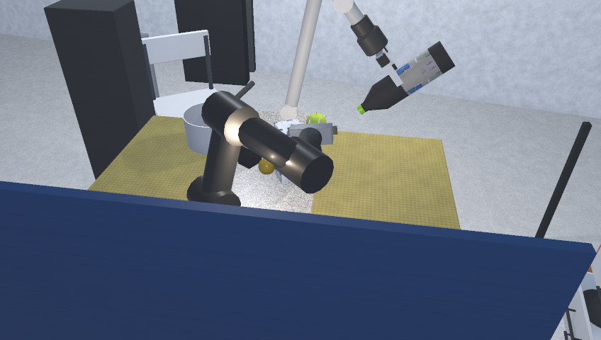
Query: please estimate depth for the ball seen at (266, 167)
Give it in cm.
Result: 149
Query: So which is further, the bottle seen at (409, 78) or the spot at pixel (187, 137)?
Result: spot at pixel (187, 137)
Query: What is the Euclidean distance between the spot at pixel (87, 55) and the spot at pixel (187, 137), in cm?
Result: 103
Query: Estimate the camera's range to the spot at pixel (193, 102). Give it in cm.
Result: 286
